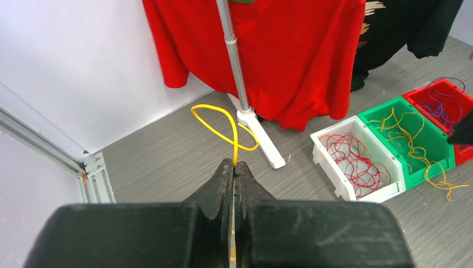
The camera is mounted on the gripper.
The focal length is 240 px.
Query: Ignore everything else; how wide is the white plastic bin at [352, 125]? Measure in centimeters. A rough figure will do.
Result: approximately 13 cm
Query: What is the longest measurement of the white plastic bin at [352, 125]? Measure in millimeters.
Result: approximately 183 mm
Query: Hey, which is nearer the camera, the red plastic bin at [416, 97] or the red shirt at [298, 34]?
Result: the red shirt
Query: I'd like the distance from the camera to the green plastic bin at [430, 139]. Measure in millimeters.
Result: approximately 516 mm
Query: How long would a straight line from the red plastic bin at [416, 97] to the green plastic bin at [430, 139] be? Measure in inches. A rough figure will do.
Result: approximately 4 in
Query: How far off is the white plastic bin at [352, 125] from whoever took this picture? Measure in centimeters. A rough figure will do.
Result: approximately 56 cm
